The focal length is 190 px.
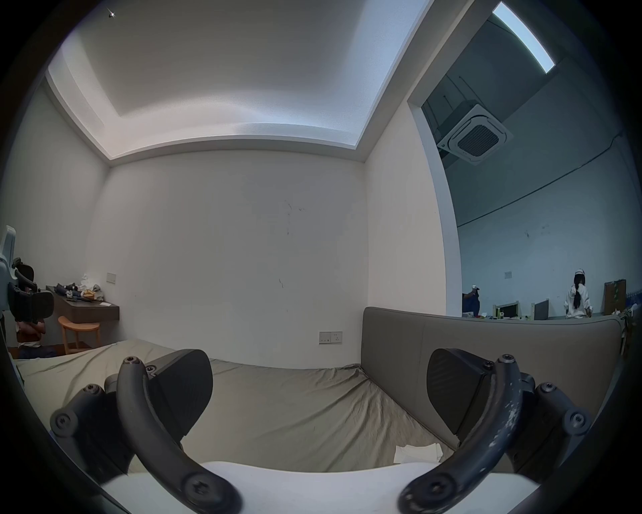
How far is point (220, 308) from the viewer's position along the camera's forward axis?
4.164 feet

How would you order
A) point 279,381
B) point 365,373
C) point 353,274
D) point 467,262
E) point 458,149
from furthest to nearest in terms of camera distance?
point 467,262 > point 458,149 > point 353,274 > point 365,373 > point 279,381

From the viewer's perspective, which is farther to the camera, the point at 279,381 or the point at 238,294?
the point at 238,294

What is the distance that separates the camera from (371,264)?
146.2 centimetres

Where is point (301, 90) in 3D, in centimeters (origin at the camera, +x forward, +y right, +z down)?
(131.2, -18.0, -155.5)

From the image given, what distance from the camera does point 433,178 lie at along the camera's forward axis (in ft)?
2.537

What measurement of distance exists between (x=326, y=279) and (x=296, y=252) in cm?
31.1

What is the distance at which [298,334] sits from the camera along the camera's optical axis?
1329 millimetres

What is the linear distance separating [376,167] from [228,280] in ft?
4.918

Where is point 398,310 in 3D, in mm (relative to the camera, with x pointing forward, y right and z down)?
(1013, 446, 302)

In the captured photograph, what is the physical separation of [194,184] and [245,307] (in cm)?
120.0

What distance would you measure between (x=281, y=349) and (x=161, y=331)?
1.048m

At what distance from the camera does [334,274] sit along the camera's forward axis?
1457mm

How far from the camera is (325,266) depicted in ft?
4.790

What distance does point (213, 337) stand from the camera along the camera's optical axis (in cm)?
121.5

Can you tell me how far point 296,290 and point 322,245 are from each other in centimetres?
40.4

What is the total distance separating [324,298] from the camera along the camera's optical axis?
55.51 inches

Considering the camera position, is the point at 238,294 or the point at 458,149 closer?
the point at 238,294

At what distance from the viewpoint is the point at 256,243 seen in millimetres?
1408

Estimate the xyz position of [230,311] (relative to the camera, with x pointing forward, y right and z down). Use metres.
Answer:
(1.279, -0.678, 0.402)

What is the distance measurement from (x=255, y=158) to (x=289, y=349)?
65.59 inches

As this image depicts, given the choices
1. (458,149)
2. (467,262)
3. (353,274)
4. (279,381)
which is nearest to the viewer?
(279,381)

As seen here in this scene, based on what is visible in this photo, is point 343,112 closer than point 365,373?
No
